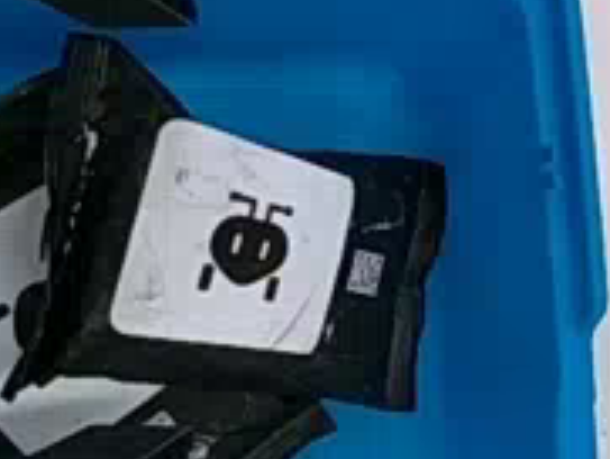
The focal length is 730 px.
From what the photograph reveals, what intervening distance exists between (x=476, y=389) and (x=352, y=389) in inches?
1.85

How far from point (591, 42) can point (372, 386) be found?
17.3cm

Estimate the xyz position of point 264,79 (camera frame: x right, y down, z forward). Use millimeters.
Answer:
(-12, -52, 260)

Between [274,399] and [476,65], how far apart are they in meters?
0.13

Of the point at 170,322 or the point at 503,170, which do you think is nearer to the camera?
the point at 170,322

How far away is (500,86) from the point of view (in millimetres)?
229

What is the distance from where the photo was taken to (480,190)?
245 mm

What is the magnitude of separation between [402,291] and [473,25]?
9.5 cm

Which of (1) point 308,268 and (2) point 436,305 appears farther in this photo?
(2) point 436,305

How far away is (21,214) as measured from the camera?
217mm

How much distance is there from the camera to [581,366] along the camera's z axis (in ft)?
0.72

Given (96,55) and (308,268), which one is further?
(308,268)

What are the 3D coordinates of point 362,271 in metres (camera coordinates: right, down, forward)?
(0.020, 0.014, 0.240)

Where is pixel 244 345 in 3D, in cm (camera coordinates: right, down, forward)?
(-1.6, 3.3, 21.8)

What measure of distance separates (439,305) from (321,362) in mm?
61

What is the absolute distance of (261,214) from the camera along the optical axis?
0.21 m

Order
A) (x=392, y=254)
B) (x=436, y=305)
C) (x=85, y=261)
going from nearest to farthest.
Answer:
(x=85, y=261) → (x=392, y=254) → (x=436, y=305)

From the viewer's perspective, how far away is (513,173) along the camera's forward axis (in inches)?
8.94

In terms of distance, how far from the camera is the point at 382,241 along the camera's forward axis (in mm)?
244

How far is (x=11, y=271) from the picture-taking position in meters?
0.22

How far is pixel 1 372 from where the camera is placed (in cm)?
21.7

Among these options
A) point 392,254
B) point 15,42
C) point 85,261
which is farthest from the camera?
point 392,254

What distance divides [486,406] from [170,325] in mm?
118
